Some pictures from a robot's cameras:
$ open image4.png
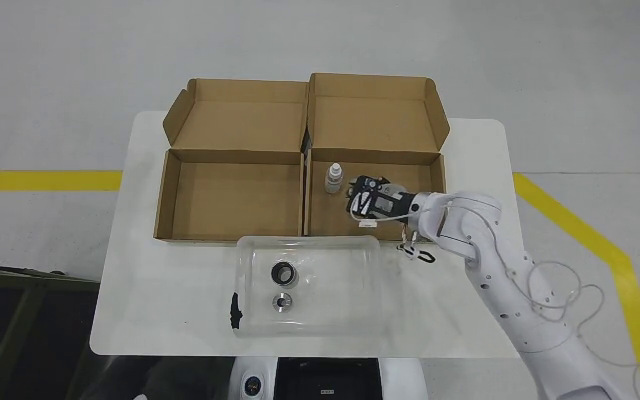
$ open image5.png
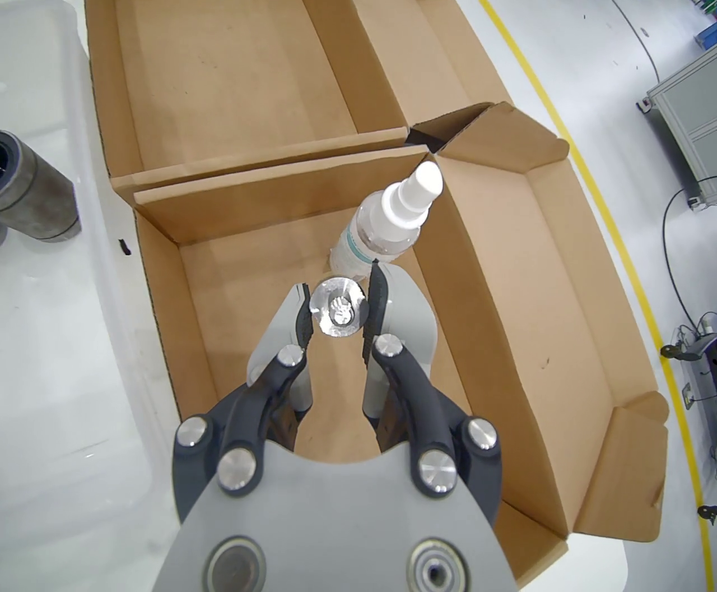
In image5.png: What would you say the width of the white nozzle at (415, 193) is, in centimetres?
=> It's about 1.7 cm across.
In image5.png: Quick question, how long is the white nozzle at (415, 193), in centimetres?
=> Probably 3.2 cm.
